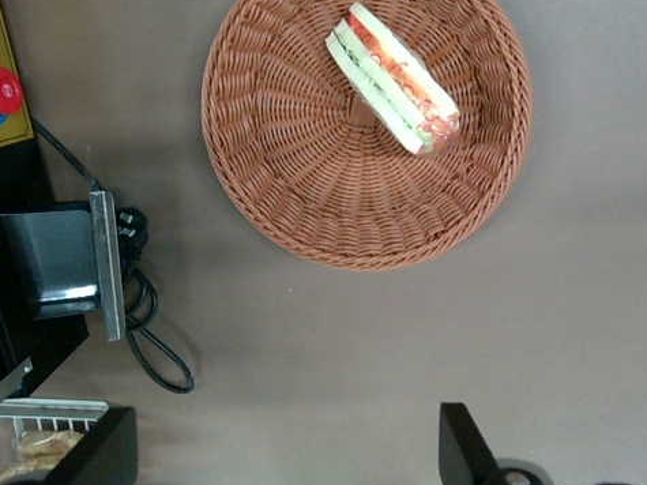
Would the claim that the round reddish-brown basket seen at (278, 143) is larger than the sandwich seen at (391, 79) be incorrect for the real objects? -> no
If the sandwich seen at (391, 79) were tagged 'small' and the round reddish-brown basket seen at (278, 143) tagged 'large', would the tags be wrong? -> no
